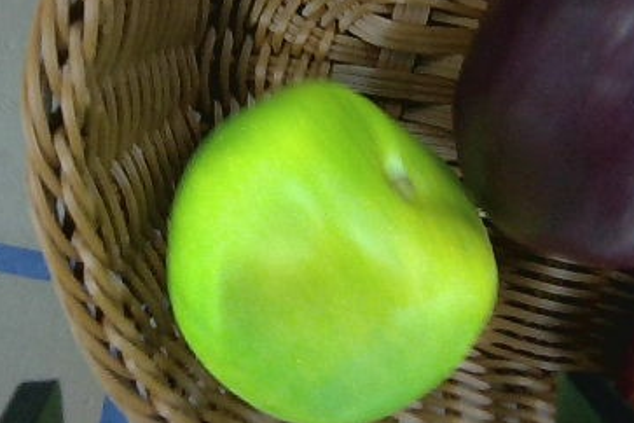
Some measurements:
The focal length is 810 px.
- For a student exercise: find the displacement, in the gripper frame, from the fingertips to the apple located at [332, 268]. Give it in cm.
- Right 1 cm; up 2 cm; forward 3 cm.
